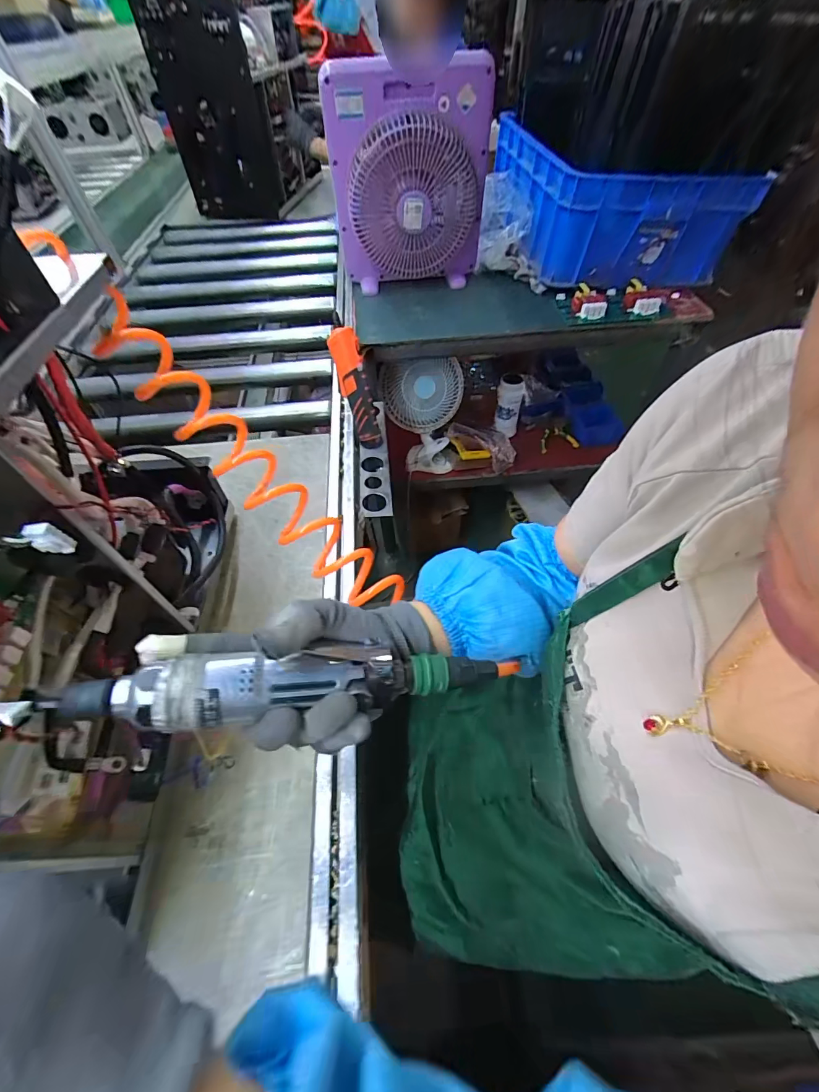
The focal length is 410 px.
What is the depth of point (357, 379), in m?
0.67
